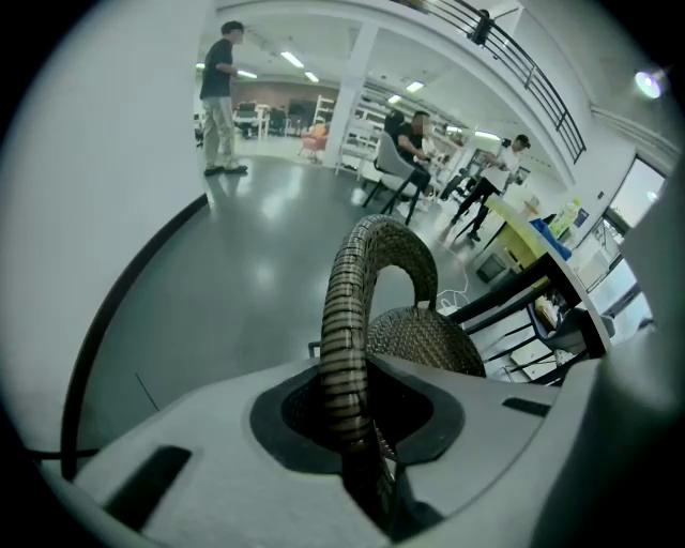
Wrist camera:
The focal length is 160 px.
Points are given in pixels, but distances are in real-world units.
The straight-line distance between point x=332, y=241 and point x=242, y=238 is 64cm.
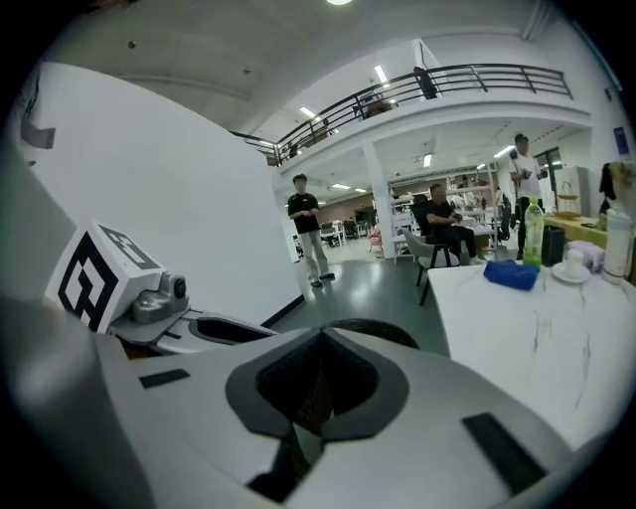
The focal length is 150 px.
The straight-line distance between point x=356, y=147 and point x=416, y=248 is 247cm.
